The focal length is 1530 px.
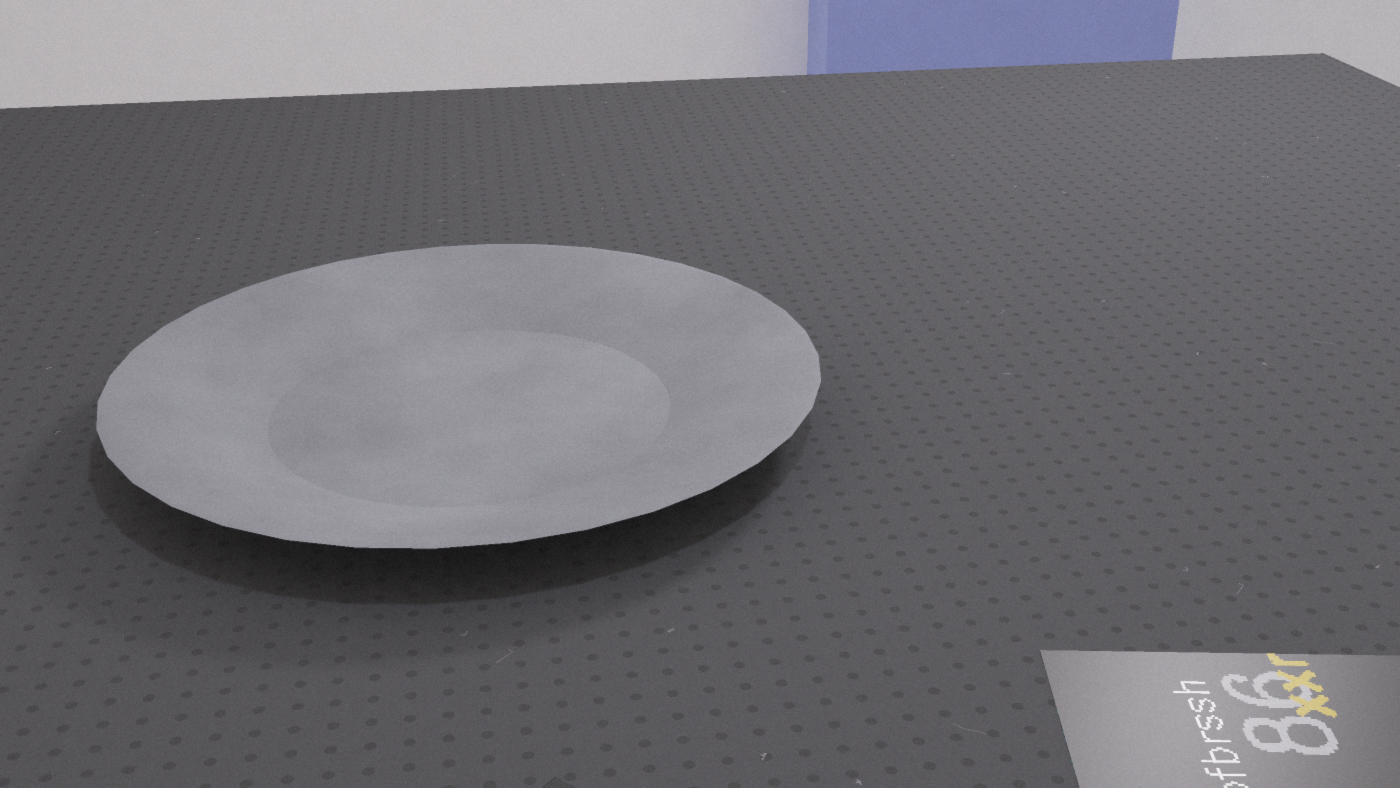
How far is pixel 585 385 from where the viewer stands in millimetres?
487

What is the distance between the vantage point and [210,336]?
0.495 m

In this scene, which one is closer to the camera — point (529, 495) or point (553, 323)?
point (529, 495)

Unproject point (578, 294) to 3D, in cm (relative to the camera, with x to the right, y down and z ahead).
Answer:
(-4.3, -3.5, 53.7)

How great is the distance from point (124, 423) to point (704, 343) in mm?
179

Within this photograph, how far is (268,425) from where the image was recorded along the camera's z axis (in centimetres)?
46.2

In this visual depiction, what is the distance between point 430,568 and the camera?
1.302 feet

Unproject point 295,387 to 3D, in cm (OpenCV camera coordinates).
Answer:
(-12.8, -0.2, 48.6)

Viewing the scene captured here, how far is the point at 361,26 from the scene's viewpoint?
7.313 ft

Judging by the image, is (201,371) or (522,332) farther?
(522,332)

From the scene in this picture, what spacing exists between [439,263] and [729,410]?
15.0cm

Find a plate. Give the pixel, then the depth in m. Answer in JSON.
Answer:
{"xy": [458, 396], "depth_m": 0.480}

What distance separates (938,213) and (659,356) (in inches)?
7.73

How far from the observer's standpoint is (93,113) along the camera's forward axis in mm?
797

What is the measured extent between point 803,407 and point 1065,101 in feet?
1.432

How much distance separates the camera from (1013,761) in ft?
1.071

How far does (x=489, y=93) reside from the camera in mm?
831

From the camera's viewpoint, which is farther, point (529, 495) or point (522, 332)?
point (522, 332)
